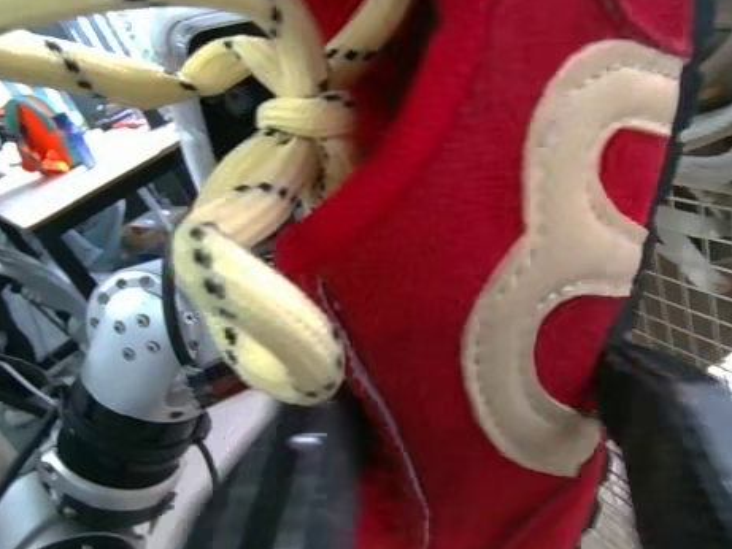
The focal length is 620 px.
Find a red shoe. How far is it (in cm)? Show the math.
Position in the image: (472, 264)
Endpoints: (290, 228), (629, 304)
Span in the image = √((629 - 290)² + (304 - 228)²) = 347 px
Real span ≈ 4.7 cm
Distance from the camera = focal length × real span / span in the image = 620 × 4.7 / 347 = 8.4 cm
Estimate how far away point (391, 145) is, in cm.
7.2
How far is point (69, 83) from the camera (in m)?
0.077
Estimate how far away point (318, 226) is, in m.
0.075
